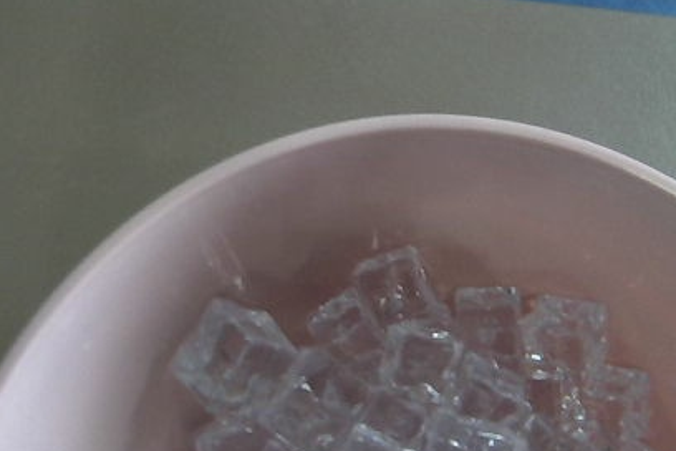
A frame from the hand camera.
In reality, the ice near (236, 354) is 2.6cm wide.
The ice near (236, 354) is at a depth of 20.6cm.
